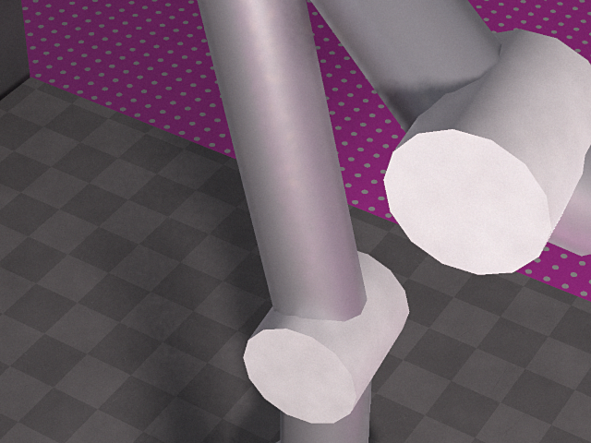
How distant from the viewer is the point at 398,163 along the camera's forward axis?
81.2cm

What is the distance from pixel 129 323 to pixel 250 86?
1.610ft

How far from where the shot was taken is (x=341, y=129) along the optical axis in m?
2.88

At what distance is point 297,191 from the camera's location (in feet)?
3.53

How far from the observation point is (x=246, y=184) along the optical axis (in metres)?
1.09

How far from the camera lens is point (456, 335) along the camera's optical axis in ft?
4.81

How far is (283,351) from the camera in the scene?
114.6 centimetres

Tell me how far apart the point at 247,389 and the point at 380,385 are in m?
0.12

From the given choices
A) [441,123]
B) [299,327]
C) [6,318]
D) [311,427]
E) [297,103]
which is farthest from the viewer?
[6,318]

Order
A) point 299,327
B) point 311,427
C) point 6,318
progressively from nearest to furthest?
point 299,327, point 311,427, point 6,318

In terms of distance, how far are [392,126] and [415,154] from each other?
82.31 inches

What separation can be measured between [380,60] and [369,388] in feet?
1.39

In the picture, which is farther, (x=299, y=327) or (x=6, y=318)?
(x=6, y=318)

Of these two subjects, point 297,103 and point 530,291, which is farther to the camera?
point 530,291

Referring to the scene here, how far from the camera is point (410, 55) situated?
2.723ft

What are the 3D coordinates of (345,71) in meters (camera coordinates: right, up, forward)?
(0.092, 0.273, 3.012)

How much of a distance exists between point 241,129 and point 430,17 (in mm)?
253

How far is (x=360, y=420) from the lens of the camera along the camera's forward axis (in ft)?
3.99

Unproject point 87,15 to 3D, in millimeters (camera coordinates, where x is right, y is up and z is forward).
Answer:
(-396, 392, 3144)

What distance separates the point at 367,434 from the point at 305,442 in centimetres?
5.2

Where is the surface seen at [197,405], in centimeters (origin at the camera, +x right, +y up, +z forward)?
(-8.3, -15.6, 139.9)

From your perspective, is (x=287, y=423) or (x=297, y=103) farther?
(x=287, y=423)

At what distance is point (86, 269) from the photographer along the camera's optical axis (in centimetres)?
152.7
